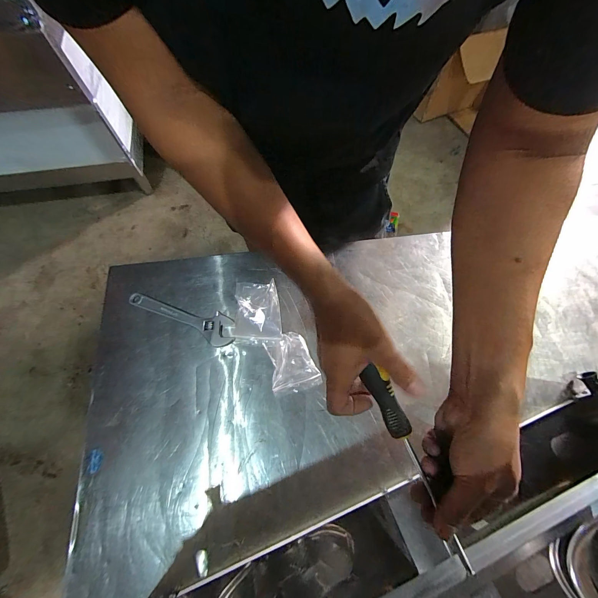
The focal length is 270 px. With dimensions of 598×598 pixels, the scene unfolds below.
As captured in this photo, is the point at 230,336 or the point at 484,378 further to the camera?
the point at 230,336

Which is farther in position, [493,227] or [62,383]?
[62,383]

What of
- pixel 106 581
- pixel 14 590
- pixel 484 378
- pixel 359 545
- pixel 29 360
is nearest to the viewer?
pixel 484 378

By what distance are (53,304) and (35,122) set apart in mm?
828

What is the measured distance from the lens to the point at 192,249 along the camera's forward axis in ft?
4.557

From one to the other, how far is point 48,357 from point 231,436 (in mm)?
1225

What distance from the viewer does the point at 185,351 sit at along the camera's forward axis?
436mm

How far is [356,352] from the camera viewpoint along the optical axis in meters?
0.261

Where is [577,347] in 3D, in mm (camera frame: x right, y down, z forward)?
(471, 82, 461)

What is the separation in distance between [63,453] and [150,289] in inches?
41.48

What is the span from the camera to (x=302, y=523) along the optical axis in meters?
0.355

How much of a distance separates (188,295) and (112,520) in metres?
0.323

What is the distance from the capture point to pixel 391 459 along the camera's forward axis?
1.282ft

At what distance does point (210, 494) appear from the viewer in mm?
372

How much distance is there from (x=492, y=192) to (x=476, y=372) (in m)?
0.174

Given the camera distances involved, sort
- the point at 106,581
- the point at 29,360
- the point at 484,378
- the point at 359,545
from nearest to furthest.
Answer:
the point at 484,378 < the point at 106,581 < the point at 359,545 < the point at 29,360

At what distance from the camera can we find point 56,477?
1.014 metres

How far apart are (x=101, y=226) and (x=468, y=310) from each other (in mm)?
1687

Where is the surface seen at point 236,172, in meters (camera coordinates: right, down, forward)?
(-0.060, -0.123, 0.265)

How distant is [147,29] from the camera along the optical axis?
20.8 centimetres

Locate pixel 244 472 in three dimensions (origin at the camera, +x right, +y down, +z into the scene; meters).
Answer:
(-0.077, 0.245, 0.383)

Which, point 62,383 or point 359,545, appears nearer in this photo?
point 359,545

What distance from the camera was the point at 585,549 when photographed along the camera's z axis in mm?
287
